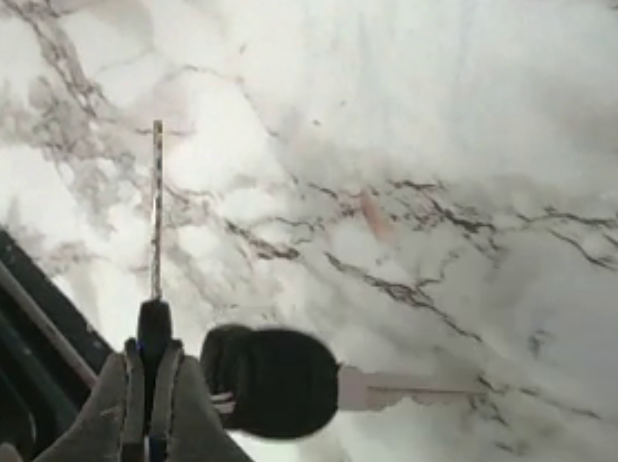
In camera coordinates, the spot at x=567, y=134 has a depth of 17 cm.
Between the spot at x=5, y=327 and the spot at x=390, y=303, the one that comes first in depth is the spot at x=390, y=303.
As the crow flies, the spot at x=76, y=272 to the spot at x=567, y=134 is 20 cm.
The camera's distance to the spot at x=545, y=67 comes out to 17 cm.
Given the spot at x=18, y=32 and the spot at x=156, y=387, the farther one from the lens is the spot at x=18, y=32.
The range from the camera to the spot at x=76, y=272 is 31 cm.
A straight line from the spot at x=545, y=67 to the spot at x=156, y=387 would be 10 cm long.
